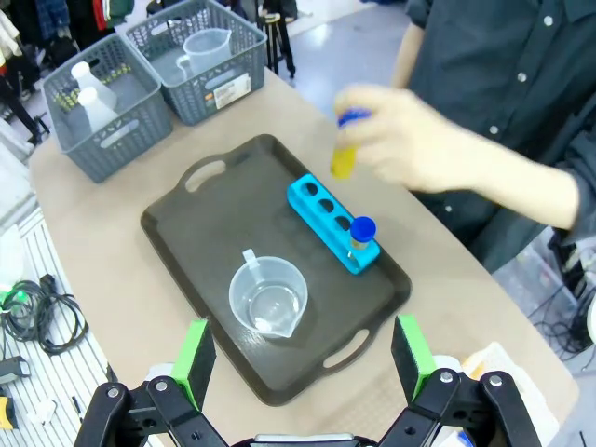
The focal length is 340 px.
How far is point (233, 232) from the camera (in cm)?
55.6
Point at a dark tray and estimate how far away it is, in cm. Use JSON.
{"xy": [199, 230], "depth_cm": 55.7}
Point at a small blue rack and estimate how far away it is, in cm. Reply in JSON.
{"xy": [311, 200], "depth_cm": 51.4}
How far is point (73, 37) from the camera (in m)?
1.223
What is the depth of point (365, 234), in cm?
43.1
